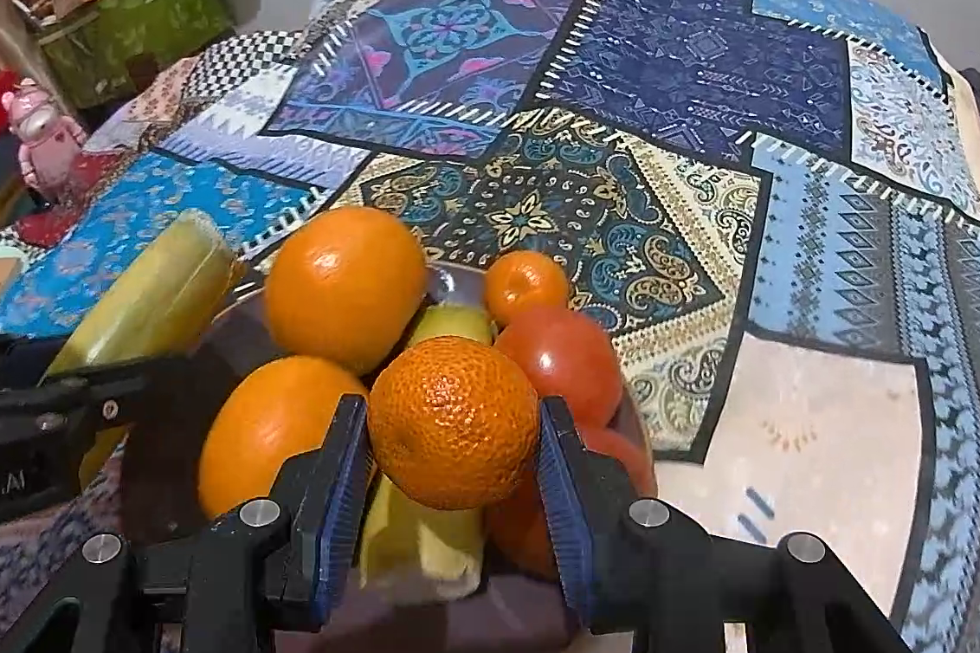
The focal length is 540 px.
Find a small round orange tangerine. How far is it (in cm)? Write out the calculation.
Location: (523, 277)
Edge pixels: (484, 297), (562, 269)
Apparent size = sqrt((562 - 484)^2 + (297 - 269)^2) = 83 px
True size: about 3.3 cm
Depth = focal length * true size / apparent size = 540 * 3.3 / 83 = 21.5 cm
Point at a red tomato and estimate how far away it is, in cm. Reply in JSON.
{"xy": [566, 356], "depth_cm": 16.9}
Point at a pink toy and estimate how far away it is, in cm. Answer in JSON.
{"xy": [52, 137], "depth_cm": 71.0}
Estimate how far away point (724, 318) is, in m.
0.220
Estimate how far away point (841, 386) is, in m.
0.175
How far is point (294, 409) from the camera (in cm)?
13.9
